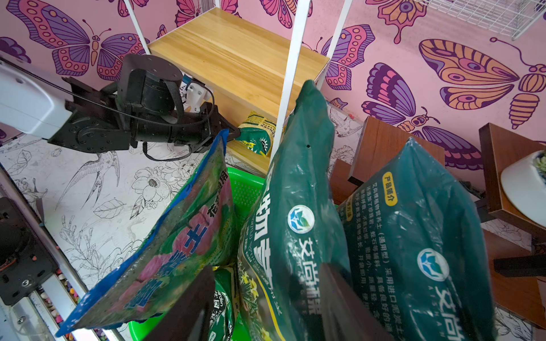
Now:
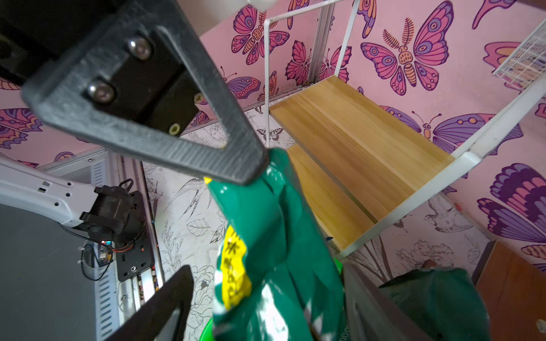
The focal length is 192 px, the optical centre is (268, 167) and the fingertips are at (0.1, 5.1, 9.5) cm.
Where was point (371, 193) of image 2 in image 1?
[267, 98]
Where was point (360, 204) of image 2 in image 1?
[261, 110]
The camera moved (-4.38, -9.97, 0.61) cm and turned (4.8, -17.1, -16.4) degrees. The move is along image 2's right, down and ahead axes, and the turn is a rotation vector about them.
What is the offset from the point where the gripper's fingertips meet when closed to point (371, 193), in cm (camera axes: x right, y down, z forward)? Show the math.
Match in image 1: (267, 98)
Lens distortion: small, but non-square pixels can throw off triangulation
Depth ≈ 29.9 cm
Right of the camera ≈ 16.1 cm
Down from the camera ≈ 3.8 cm
From the fingertips = (right, down, depth) − fingertips = (16.1, 3.8, 29.9) − (0.1, 5.1, 9.5) = (16.0, -1.3, 20.4) cm
Between the fingers? no
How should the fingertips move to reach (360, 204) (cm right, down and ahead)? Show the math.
Match in image 1: (261, 110)
Lens distortion: small, but non-square pixels can throw off triangulation
Depth ≈ 29.3 cm
Right of the camera ≈ 14.1 cm
Down from the camera ≈ 5.3 cm
From the fingertips = (right, down, depth) − fingertips = (14.1, 5.3, 29.3) − (0.1, 5.1, 9.5) = (14.0, 0.2, 19.8) cm
Between the fingers? no
